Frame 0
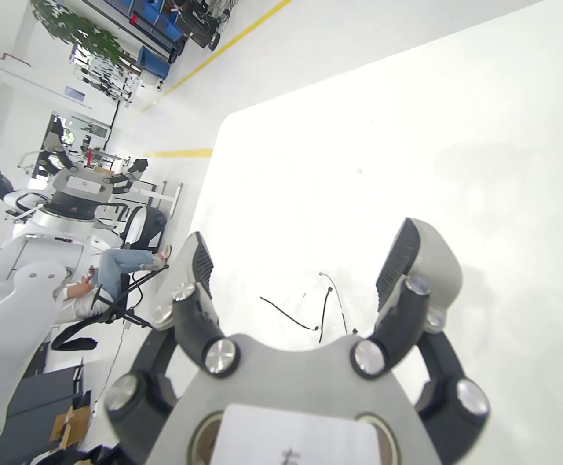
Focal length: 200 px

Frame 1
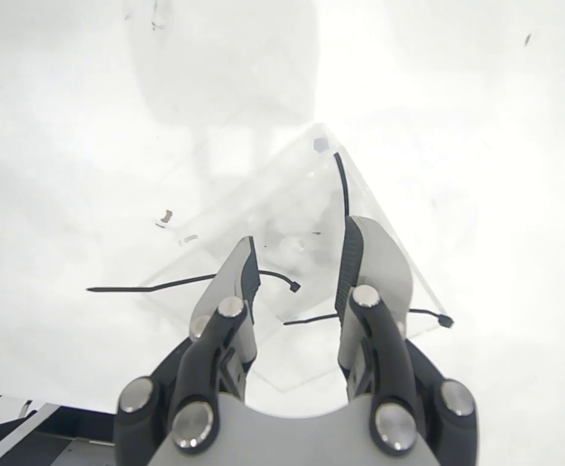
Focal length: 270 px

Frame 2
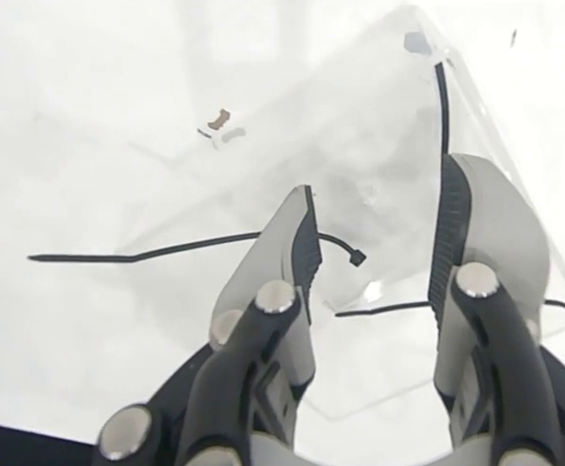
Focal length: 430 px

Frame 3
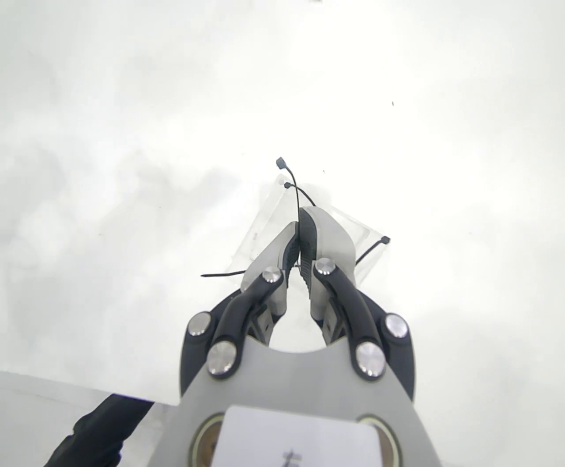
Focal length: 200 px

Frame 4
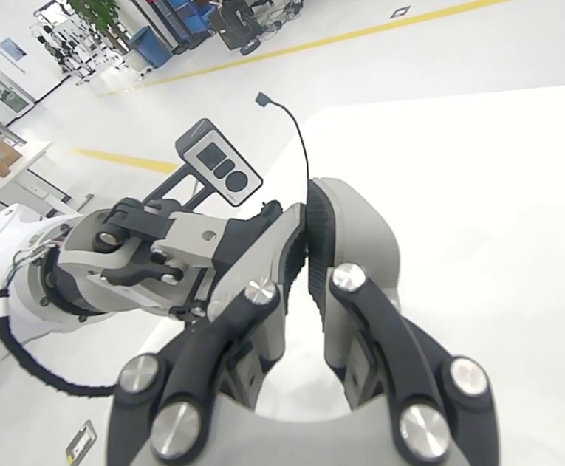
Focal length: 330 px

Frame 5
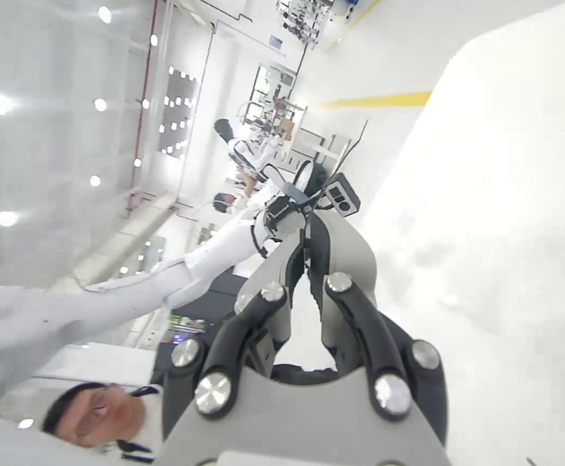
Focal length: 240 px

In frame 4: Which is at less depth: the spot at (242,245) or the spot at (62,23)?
spot at (242,245)
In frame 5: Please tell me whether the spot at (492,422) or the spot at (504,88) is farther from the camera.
spot at (504,88)
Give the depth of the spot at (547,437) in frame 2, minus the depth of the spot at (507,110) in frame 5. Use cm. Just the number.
-23
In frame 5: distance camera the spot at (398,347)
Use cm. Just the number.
7
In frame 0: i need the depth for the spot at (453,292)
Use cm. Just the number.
7
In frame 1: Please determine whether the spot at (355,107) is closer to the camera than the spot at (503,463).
Yep
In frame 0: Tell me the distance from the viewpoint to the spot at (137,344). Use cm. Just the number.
249
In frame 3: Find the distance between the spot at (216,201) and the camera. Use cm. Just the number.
19
